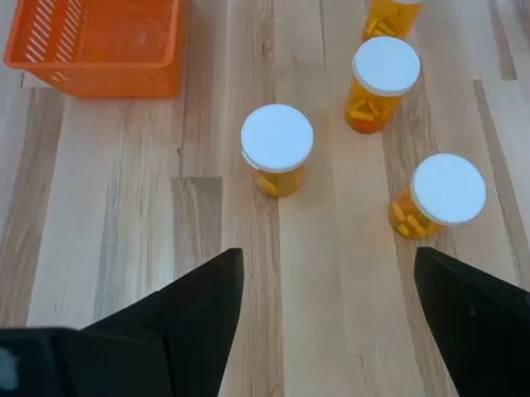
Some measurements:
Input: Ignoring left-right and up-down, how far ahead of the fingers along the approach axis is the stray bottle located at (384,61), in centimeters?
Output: Roughly 16 cm.
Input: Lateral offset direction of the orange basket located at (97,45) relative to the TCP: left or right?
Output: That's left.
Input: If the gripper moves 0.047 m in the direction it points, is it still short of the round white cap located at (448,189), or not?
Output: Yes.
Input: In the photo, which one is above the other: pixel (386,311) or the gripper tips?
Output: The gripper tips appear above pixel (386,311) in the photo.
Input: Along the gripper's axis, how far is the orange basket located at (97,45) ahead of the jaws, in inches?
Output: About 9 in along the axis.
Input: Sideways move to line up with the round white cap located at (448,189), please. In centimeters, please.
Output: It's 8 cm right.
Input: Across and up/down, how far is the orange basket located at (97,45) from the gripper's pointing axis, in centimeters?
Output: Shift 19 cm left and 8 cm up.
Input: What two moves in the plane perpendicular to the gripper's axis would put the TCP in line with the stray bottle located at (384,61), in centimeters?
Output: Move 5 cm right and 6 cm up.
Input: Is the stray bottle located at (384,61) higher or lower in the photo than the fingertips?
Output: The stray bottle located at (384,61) is higher in the photo.
